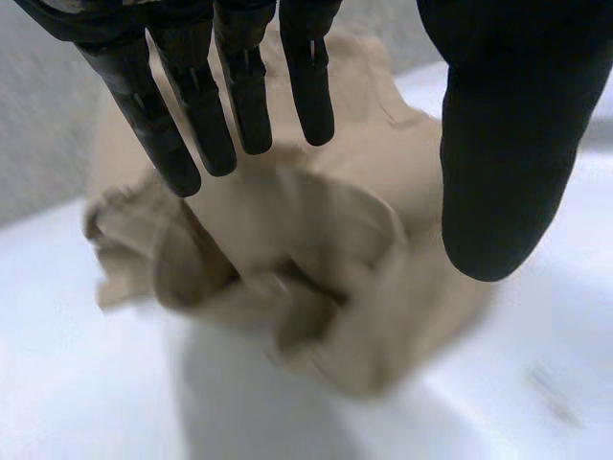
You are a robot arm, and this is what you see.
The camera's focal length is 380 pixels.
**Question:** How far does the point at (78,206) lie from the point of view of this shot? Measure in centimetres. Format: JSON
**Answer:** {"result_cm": 59.9}

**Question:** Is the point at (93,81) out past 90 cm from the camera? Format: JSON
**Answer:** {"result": false}

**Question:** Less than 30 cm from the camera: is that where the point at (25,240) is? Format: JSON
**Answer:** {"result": false}

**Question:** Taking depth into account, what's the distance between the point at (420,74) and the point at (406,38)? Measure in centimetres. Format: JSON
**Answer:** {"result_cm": 8.2}

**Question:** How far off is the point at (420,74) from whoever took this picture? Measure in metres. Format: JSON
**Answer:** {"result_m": 0.843}

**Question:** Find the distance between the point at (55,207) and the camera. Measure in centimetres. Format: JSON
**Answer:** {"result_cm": 63.1}

